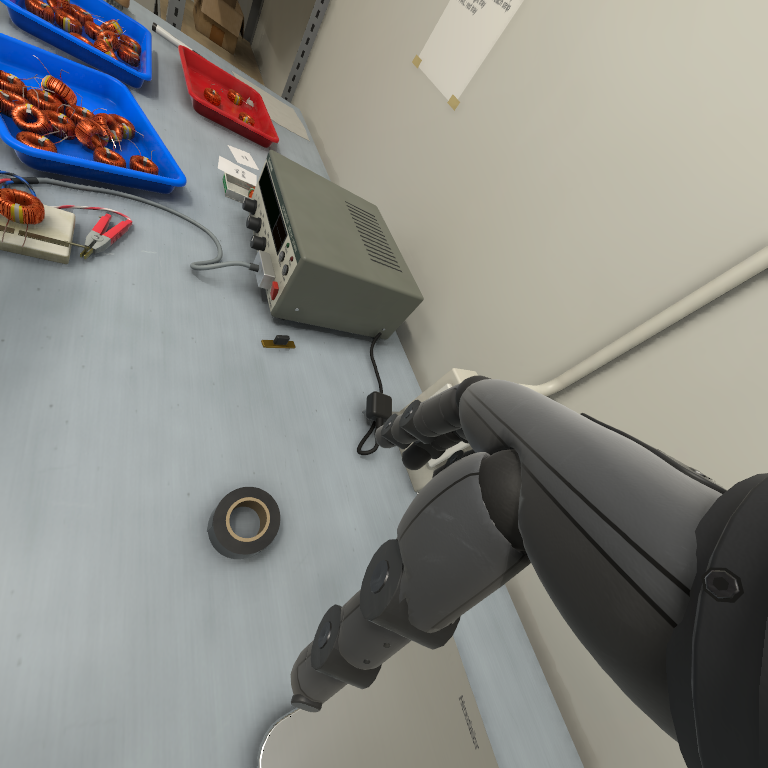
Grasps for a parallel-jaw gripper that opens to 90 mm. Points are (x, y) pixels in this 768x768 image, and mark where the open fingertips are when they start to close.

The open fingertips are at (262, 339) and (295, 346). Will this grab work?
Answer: Yes

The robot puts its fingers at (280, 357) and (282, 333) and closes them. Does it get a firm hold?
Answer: No

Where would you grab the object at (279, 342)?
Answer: [[259, 339], [298, 349]]

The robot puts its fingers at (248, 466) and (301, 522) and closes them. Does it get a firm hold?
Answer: No

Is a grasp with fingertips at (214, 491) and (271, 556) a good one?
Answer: Yes

